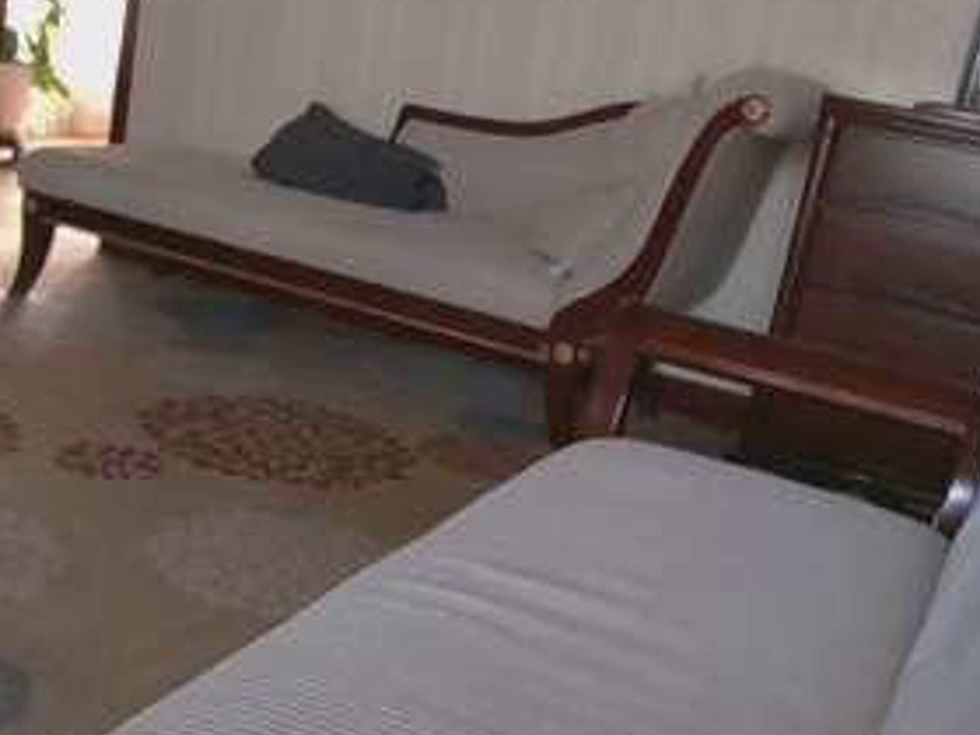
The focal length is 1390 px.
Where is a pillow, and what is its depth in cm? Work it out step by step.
Pixel: (323, 155)
Edge pixels: (273, 137), (443, 179)
Size in pixels = √((443 - 273)² + (179 - 137)²) = 175 px
Real size ≈ 43.4 cm
Depth = focal length × real size / size in pixels = 1390 × 43.4 / 175 = 344.7 cm
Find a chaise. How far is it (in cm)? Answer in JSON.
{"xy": [582, 218], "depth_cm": 298.6}
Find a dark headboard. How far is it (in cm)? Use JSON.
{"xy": [971, 243], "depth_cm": 279.0}
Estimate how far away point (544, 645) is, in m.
1.009
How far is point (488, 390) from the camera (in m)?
3.398
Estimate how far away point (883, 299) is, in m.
2.885
